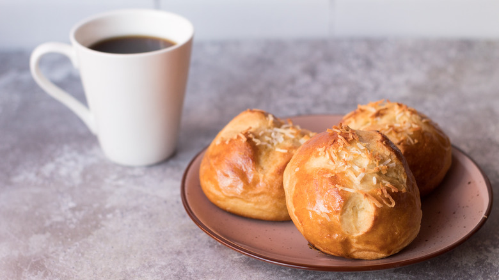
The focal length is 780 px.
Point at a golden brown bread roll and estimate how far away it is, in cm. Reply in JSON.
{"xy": [352, 194], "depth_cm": 45.1}
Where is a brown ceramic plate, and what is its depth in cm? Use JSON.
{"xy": [293, 248], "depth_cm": 47.6}
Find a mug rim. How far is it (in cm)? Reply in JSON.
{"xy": [125, 12], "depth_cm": 61.2}
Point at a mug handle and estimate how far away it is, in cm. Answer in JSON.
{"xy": [56, 89], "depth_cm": 60.5}
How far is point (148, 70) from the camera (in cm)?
55.6
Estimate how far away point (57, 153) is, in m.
0.620
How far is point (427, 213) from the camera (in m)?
0.497
